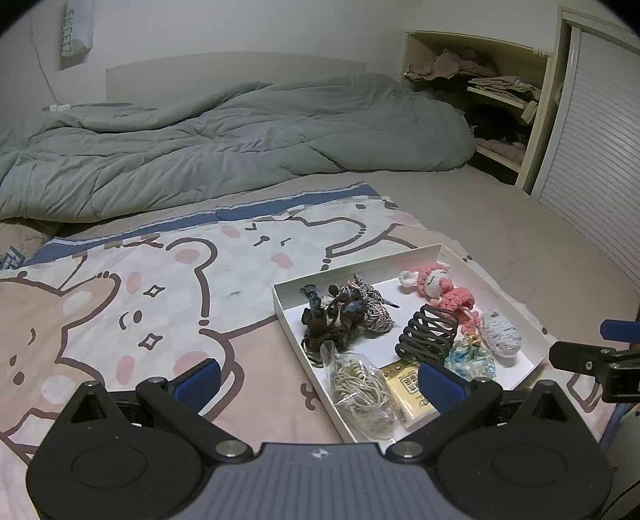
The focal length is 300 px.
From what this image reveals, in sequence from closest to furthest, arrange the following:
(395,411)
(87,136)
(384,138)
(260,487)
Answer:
(260,487), (395,411), (87,136), (384,138)

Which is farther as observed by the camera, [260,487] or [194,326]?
[194,326]

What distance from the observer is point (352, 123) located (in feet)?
3.049

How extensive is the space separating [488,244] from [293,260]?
0.484 metres

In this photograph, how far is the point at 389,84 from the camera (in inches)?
41.91

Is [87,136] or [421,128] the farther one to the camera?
[421,128]

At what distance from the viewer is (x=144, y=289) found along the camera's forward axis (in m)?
0.418

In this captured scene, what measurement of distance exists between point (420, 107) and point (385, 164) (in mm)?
413

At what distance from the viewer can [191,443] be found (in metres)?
0.061

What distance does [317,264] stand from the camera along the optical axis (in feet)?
1.654

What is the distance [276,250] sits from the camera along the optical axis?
0.526 metres

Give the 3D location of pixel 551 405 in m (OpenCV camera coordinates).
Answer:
(0.075, 0.036, 0.069)

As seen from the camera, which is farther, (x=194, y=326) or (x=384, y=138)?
(x=384, y=138)

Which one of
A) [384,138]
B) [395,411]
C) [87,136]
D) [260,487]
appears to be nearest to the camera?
[260,487]

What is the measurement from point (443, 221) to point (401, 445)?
74.0 cm

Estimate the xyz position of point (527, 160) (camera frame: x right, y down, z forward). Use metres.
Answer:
(0.797, -0.503, 0.852)

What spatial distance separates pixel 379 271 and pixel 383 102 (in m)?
0.956

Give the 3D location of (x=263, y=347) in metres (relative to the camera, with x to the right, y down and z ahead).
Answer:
(-0.070, 0.071, 0.371)

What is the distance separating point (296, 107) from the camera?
921 mm

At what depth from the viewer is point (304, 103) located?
3.055 feet

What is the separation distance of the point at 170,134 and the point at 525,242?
1.095 m

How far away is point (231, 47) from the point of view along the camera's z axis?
858 millimetres

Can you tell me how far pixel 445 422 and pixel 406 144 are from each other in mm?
1064
